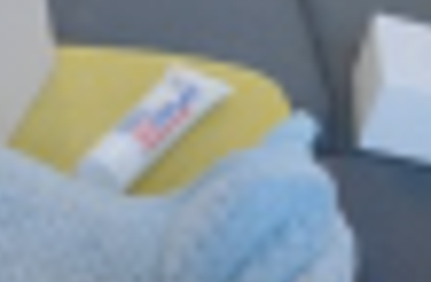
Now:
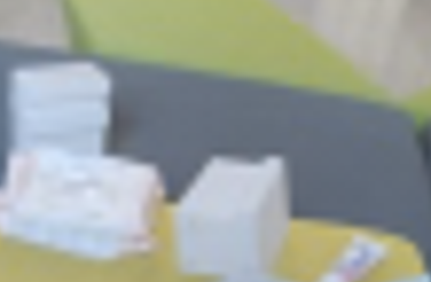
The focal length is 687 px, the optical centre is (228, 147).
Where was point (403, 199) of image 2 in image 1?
[256, 23]
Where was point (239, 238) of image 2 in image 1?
out of view
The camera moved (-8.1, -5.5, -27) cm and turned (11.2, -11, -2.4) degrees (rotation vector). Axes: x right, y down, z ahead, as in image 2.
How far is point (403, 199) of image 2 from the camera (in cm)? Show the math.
In image 1: (256, 23)
Lens distortion: too large to triangulate
Estimated depth ≈ 85.7 cm
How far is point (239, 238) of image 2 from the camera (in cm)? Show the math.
In image 1: out of view, so can't triangulate
Estimated depth ≈ 56.3 cm
